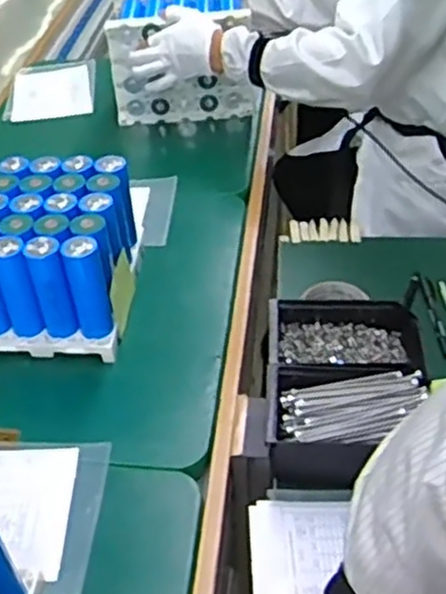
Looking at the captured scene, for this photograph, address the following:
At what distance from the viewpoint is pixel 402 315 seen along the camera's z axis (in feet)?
2.879

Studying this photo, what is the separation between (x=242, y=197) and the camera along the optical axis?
1.110 m

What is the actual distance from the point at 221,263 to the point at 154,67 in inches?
16.18

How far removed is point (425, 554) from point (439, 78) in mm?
896

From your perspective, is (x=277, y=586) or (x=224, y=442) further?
(x=224, y=442)

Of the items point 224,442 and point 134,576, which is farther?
point 224,442

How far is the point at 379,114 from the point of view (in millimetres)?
1322

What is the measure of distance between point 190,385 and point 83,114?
753mm

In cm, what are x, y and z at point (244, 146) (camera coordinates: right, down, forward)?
(3.7, -26.9, 131.6)

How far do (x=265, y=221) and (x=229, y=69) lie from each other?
0.260m

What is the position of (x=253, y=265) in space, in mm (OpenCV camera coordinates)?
(41, -43, 998)

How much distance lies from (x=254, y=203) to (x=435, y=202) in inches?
12.96

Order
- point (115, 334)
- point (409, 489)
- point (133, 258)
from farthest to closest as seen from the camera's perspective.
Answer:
point (133, 258), point (115, 334), point (409, 489)

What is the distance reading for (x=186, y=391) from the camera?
2.702 feet

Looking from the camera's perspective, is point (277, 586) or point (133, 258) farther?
point (133, 258)

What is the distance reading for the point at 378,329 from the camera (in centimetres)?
87.4

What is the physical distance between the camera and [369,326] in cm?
87.5

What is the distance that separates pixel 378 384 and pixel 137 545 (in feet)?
0.979

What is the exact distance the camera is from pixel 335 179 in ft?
4.944

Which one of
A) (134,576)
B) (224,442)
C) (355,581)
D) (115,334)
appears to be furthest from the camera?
(115,334)

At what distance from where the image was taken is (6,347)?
85.8 cm

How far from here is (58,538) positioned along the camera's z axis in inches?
26.53

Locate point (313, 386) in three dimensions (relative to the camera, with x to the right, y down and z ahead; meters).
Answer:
(0.096, 0.096, 0.787)
